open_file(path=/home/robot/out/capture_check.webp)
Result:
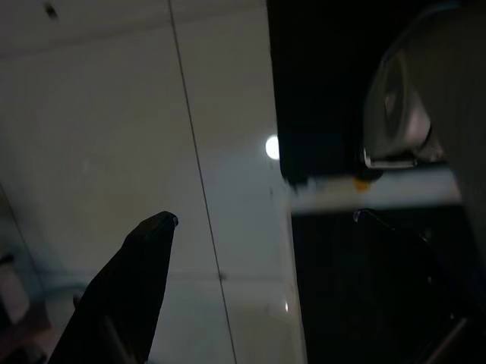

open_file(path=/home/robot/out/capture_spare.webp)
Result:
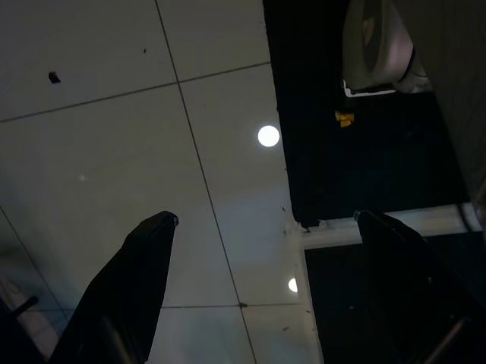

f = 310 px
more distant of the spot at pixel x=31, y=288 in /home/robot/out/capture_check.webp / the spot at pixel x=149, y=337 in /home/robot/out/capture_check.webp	the spot at pixel x=31, y=288 in /home/robot/out/capture_check.webp
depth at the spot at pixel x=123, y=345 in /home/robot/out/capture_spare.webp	6.9 cm
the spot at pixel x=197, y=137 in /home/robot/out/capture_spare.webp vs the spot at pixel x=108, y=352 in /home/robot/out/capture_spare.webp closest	the spot at pixel x=108, y=352 in /home/robot/out/capture_spare.webp
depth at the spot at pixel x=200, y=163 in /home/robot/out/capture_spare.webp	66.9 cm
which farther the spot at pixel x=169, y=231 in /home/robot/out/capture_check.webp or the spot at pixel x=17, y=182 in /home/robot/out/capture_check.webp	the spot at pixel x=17, y=182 in /home/robot/out/capture_check.webp
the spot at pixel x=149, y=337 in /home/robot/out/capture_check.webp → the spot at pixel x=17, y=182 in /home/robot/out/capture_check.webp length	93.7 cm
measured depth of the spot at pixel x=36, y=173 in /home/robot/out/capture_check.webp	80.9 cm
